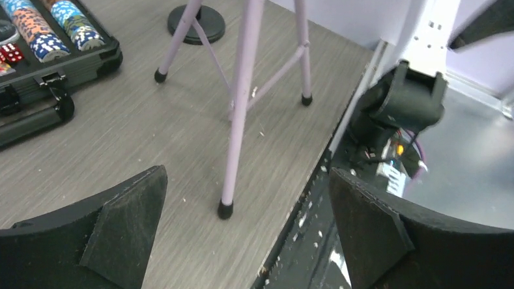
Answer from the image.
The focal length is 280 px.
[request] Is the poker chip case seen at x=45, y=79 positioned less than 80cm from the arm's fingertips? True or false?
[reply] true
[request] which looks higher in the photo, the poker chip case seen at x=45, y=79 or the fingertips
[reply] the poker chip case seen at x=45, y=79
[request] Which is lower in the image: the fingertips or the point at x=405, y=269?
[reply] the point at x=405, y=269
